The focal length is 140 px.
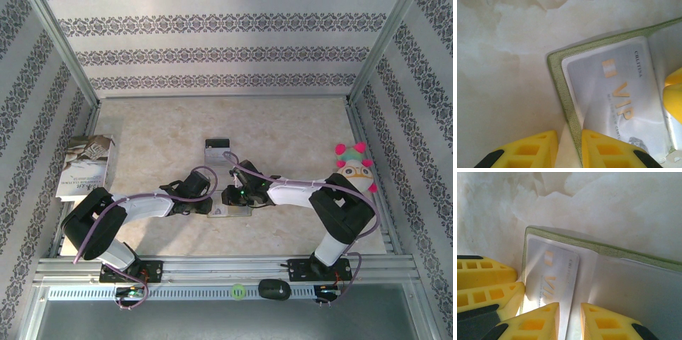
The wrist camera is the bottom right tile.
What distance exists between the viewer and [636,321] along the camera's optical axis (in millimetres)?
65

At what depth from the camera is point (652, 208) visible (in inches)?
2.87

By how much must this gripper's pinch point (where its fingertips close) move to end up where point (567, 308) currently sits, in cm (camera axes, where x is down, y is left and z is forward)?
(0.4, 0.2, 1.4)

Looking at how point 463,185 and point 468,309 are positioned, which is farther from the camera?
point 463,185

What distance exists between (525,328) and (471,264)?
9.6cm

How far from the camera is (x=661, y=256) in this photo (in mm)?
74

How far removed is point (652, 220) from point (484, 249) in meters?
0.189

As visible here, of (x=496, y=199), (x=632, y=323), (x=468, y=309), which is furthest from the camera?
(x=496, y=199)

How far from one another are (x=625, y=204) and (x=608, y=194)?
13mm

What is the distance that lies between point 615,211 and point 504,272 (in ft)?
0.374

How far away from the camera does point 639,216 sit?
0.077 meters

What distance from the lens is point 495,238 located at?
160mm

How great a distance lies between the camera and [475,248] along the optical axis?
19.2cm

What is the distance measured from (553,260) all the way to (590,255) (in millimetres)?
32

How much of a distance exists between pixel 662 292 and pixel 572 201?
8.0 cm

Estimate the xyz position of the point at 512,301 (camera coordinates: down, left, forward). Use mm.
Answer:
(36, 47, 112)

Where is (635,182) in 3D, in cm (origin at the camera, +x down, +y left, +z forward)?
(-4.2, -3.7, 7.5)

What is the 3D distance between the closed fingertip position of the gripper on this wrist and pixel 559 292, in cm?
2.0

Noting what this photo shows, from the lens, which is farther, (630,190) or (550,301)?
(550,301)

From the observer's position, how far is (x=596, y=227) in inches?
3.60

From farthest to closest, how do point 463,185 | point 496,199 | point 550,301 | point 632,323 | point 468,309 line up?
point 463,185 → point 496,199 → point 550,301 → point 468,309 → point 632,323

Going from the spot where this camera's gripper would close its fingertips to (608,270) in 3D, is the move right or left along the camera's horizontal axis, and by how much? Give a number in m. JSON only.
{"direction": "right", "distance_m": 0.025}

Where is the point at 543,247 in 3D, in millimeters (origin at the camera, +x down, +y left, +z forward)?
(-9, 22, 117)

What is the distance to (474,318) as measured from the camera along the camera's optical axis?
0.086m

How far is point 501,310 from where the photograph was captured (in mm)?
98

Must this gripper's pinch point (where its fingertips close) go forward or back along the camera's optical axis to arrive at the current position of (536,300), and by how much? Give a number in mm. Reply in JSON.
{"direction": "forward", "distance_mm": 35}
